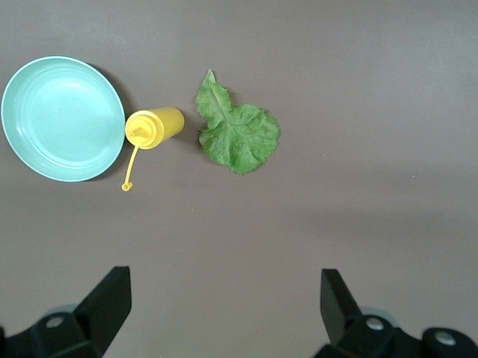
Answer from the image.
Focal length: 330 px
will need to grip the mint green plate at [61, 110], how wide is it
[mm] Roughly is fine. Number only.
198
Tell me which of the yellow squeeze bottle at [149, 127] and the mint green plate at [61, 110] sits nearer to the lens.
yellow squeeze bottle
